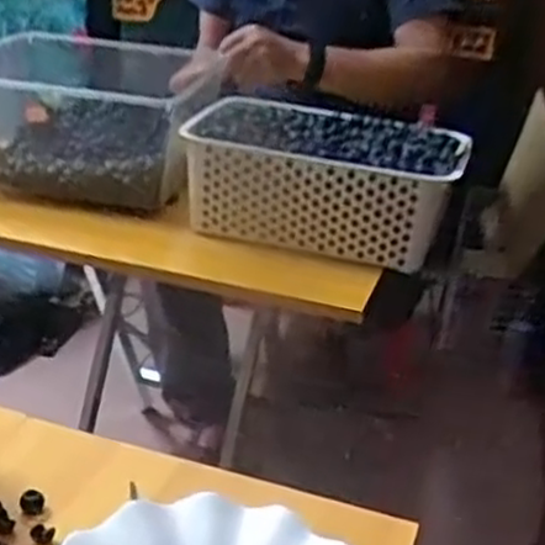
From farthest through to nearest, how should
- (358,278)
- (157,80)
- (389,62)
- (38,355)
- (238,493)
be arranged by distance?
(38,355) > (389,62) > (157,80) > (358,278) > (238,493)

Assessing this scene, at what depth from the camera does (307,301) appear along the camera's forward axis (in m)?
0.93

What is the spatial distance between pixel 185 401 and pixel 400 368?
17.07 inches

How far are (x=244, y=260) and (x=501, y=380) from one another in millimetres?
830

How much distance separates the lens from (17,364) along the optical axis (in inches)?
69.96

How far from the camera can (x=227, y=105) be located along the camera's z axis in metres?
1.15

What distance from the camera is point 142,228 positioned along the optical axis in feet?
3.31

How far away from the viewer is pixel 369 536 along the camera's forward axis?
591 mm

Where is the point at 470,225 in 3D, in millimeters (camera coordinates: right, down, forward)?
(433, -98, 2007)

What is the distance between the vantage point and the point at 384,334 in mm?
1662

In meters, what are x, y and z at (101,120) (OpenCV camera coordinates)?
(-0.219, -0.191, 1.161)

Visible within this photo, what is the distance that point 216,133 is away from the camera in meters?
1.03

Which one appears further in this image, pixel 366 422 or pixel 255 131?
pixel 366 422

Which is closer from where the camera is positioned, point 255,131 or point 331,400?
point 255,131

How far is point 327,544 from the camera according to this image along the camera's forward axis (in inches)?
20.34

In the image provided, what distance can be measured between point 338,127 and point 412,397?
2.506 ft

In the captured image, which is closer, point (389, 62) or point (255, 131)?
point (255, 131)

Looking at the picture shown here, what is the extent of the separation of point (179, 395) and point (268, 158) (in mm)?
635

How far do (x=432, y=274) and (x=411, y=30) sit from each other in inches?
22.40

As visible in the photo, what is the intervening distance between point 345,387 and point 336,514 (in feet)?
3.40

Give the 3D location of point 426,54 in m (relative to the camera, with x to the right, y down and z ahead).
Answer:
(0.266, -0.372, 1.635)

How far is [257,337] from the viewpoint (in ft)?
4.89

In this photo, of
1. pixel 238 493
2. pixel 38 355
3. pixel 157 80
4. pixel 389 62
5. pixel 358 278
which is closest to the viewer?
pixel 238 493
